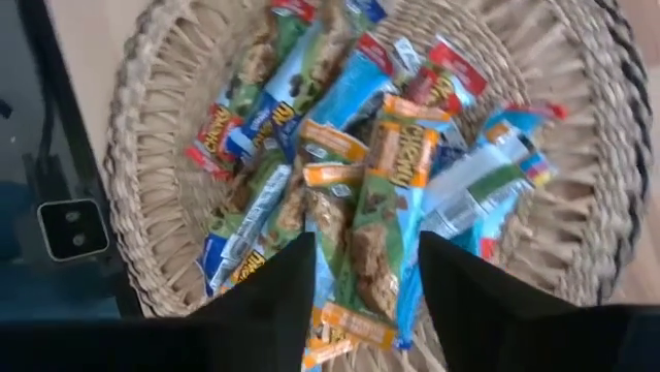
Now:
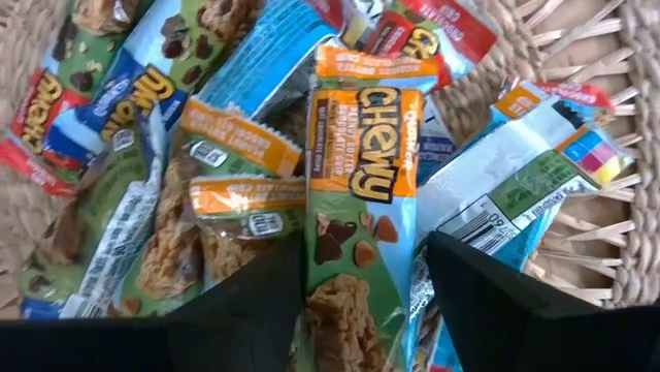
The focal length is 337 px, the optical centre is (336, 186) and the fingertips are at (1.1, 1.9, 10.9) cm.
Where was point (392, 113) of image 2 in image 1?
[418, 140]
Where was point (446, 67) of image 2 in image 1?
[458, 101]
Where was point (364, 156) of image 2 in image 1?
[398, 161]
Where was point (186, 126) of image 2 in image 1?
[303, 135]
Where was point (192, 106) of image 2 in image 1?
[307, 124]
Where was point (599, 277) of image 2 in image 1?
[572, 237]
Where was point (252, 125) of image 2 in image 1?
[340, 134]
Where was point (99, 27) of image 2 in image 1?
[252, 79]
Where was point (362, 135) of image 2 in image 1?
[399, 150]
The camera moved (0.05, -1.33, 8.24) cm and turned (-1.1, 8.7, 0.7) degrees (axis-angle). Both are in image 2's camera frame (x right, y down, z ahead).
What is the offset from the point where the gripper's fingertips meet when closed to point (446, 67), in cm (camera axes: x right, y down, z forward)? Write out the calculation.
Match in image 1: (458, 101)
Lens distortion: small
With the camera's turn undone = (458, 101) rotated by (1.1, -8.7, -0.7) degrees = (402, 97)
Parallax in x = 402 - 446 = -44 px
Pixels from centre = 402 - 336 = 66 px
Depth = (focal length * move right - pixels from centre * move ahead) / parallax = (337 * 0.05 - 66 * 8.24) / (-44) = (16.85 - 543.84) / (-44) = -526.99 / (-44) = 12.0 cm
Right of the camera = (x - centre x) * depth / focal length = (446 - 336) * 12.0 / 337 = 3.9 cm
Down from the camera = (y - centre y) * depth / focal length = (67 - 186) * 12.0 / 337 = -4.2 cm
Offset = (right, down, depth) - fingertips = (3.9, -4.2, 12.0) - (1.1, 1.9, 10.9) = (2.8, -6.1, 1.1) cm
Between the fingers? no
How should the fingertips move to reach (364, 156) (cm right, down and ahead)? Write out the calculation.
Match in image 1: (398, 161)
Lens distortion: small, but the point shifts too little to triangulate reliably
Depth: about 9.5 cm
Right of the camera = (x - centre x) * depth / focal length = (364 - 336) * 9.5 / 337 = 0.8 cm
Down from the camera = (y - centre y) * depth / focal length = (156 - 186) * 9.5 / 337 = -0.8 cm
Offset = (right, down, depth) - fingertips = (0.8, -0.8, 9.5) - (1.1, 1.9, 10.9) = (-0.3, -2.7, -1.4) cm
Between the fingers? no
